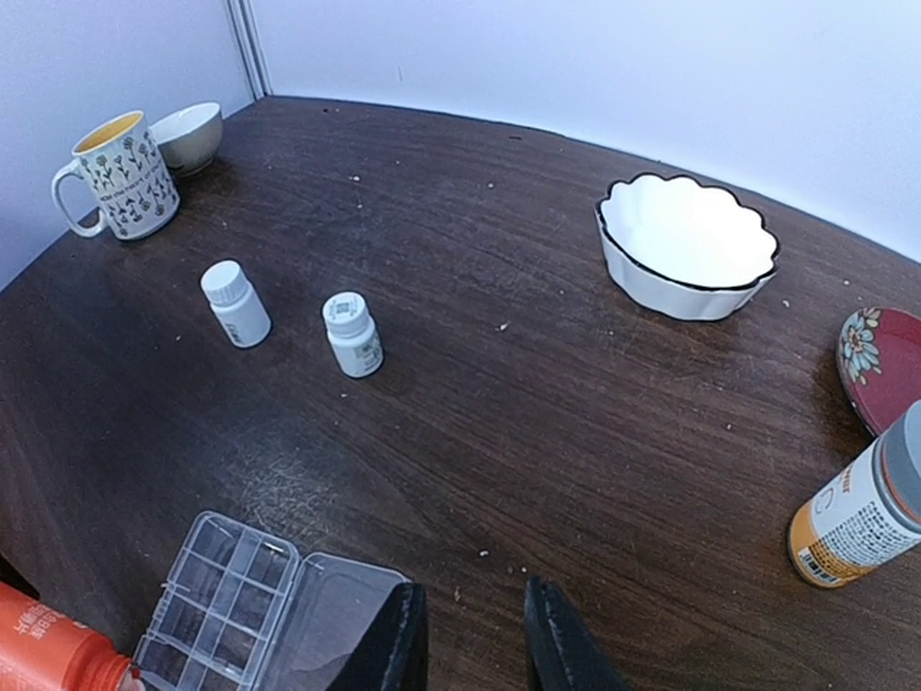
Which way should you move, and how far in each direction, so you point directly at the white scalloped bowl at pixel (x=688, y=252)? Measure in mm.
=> 171 mm right / 10 mm up
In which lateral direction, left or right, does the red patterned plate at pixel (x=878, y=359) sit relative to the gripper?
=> right
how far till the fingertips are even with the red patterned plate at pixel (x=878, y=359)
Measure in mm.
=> 185 mm
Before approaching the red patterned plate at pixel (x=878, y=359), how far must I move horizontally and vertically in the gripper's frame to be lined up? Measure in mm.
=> 304 mm right / 35 mm down
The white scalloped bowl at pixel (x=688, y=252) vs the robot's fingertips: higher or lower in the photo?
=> higher
